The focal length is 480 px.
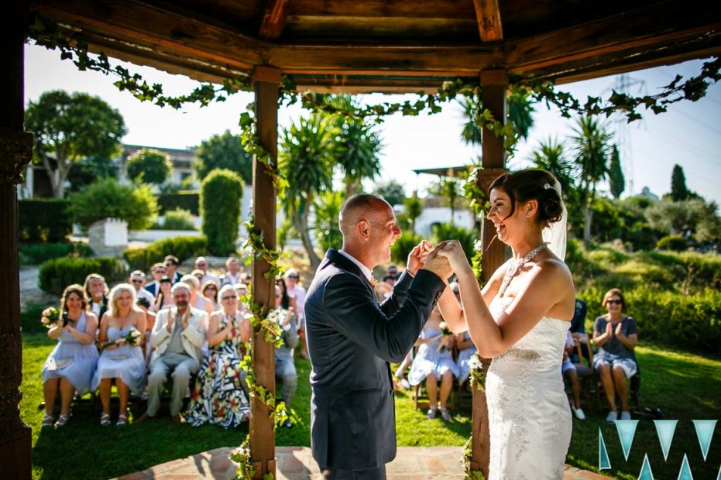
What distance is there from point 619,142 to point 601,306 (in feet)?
36.0

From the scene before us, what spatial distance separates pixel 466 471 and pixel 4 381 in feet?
10.1

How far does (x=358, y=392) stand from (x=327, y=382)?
6.2 inches

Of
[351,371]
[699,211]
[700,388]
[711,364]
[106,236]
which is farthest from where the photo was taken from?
[699,211]

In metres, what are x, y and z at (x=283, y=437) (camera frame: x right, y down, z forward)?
(-0.87, 2.22, 5.35)

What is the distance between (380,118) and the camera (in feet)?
12.8

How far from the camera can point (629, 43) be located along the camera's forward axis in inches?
122

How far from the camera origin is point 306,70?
3.68 m

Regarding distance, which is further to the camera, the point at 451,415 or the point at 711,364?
the point at 711,364

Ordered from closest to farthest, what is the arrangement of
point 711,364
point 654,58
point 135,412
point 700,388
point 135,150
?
point 654,58 < point 135,412 < point 700,388 < point 711,364 < point 135,150

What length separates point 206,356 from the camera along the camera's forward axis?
6249mm

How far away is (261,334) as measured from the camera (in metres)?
3.61

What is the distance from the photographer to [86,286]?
25.4ft

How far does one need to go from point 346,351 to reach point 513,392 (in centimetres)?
87

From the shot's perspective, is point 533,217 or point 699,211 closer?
point 533,217

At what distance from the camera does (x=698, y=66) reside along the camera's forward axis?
9.80 ft

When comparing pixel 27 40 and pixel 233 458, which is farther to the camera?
pixel 233 458

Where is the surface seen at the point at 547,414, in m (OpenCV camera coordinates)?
(0.91, 0.85, 2.33)

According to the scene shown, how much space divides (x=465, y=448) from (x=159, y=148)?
59917 millimetres

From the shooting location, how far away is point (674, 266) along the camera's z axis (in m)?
16.7

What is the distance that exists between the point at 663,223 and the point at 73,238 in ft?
103

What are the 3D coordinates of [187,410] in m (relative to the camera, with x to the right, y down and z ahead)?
(-2.19, 2.16, 5.99)

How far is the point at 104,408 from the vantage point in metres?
5.82
